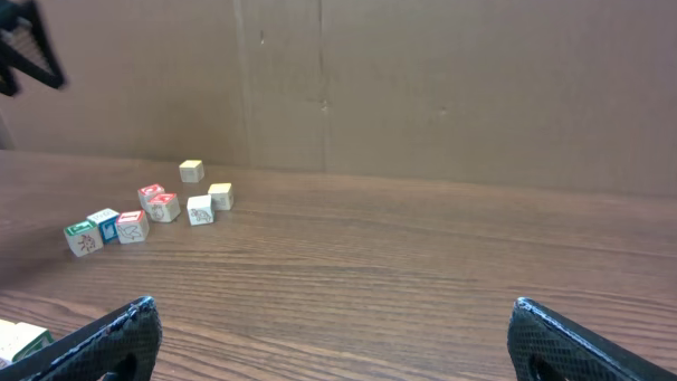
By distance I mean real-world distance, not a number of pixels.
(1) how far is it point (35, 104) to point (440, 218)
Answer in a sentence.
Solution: Measured point to point, point (35, 104) and point (440, 218) are 89.2 cm apart.
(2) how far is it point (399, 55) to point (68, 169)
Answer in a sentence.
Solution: Measured point to point, point (399, 55) and point (68, 169) are 65.9 cm apart.
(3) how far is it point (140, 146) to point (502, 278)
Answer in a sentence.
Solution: Measured point to point, point (140, 146) and point (502, 278) are 71.0 cm apart.
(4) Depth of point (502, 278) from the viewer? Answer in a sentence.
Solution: In camera coordinates, point (502, 278) has a depth of 38.8 cm.
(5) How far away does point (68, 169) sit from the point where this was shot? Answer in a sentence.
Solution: Measured from the camera, point (68, 169) is 69.4 cm away.
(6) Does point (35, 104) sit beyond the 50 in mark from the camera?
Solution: Nope
